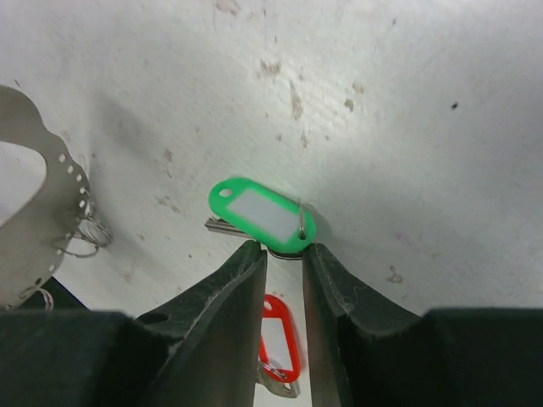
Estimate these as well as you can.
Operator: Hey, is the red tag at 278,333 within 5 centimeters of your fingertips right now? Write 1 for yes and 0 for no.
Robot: 0
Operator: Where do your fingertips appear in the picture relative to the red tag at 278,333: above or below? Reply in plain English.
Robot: In the picture, the fingertips are above the red tag at 278,333.
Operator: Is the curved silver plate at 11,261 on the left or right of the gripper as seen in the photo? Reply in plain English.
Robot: I'm going with left.
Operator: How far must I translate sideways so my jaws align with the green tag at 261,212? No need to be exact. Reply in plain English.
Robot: Best guess: 1 centimeter left.
